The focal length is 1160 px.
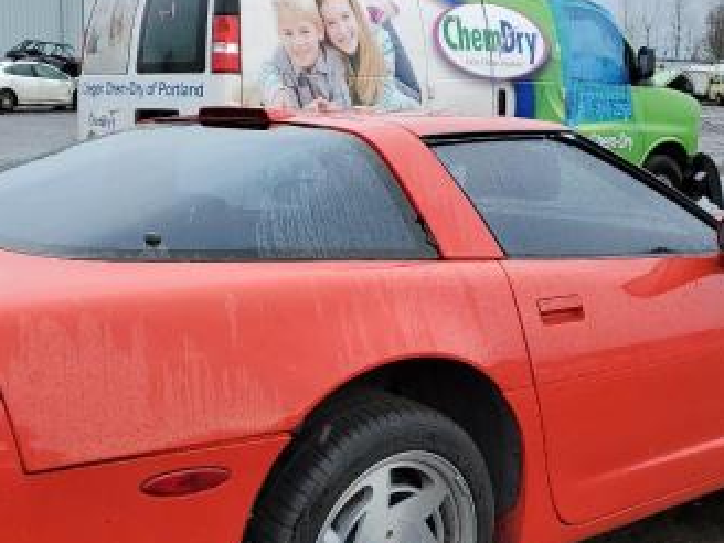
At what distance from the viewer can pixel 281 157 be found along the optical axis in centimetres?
292

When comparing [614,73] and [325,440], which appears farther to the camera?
[614,73]

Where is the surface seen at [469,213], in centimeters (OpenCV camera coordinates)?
(27, -15, 297)

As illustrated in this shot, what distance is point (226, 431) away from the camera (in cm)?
224

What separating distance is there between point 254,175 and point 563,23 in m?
7.73

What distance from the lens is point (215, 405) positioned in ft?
7.34

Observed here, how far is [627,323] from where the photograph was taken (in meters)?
3.11

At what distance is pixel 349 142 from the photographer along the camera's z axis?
2.99 meters

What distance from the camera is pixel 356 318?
2.53 m

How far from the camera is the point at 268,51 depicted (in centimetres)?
796

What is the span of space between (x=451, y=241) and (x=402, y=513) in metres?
0.68

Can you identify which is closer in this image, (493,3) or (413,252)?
(413,252)

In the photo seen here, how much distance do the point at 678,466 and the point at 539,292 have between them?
0.75 m

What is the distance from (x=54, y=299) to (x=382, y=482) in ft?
2.86

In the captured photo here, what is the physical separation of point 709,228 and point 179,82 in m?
5.07

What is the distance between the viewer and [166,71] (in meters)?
8.09

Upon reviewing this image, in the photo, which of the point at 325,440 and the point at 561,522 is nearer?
the point at 325,440

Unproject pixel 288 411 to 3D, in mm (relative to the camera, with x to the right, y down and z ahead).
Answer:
(-150, 284, 2336)

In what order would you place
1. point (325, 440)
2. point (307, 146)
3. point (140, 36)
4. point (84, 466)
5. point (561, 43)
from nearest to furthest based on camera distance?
point (84, 466)
point (325, 440)
point (307, 146)
point (140, 36)
point (561, 43)

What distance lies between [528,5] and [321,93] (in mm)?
2534

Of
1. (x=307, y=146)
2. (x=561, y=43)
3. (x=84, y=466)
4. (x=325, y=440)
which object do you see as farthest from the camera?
(x=561, y=43)

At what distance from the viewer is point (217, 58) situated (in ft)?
25.6

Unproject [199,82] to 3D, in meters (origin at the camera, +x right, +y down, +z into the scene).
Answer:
(-1.09, -1.26, 7.84)
